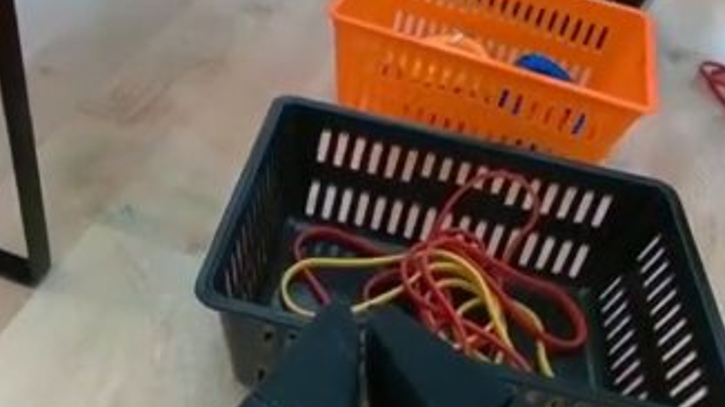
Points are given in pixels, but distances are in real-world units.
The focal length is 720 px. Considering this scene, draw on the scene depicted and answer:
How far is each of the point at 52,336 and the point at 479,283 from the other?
0.160 m

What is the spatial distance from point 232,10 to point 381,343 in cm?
40.3

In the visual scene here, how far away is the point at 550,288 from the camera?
0.301m

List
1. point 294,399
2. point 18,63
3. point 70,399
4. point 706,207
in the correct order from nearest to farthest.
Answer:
1. point 294,399
2. point 18,63
3. point 70,399
4. point 706,207

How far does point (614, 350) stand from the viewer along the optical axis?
279mm

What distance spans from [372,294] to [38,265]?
5.06 inches

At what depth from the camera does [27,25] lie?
1.304 feet

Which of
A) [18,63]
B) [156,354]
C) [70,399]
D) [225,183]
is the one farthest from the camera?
[225,183]

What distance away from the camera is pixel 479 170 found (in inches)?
11.54

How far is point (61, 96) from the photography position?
354 millimetres

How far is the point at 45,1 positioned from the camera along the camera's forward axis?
424 mm

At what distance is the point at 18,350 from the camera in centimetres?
23.9

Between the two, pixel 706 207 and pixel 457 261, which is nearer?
pixel 457 261

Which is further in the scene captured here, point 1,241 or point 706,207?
point 706,207

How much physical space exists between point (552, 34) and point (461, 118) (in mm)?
108

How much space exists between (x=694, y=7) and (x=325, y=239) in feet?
1.477

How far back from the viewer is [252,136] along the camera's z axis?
1.180 feet

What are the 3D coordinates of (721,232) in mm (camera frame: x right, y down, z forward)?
(176, 14, 374)

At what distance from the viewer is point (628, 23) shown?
415 millimetres

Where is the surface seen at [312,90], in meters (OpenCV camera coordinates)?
(-0.029, -0.064, 0.404)

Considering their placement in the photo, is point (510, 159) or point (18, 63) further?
point (510, 159)

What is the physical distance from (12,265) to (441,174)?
0.567 ft

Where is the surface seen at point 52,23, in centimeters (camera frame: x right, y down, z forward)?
(-18.2, -10.6, 40.5)
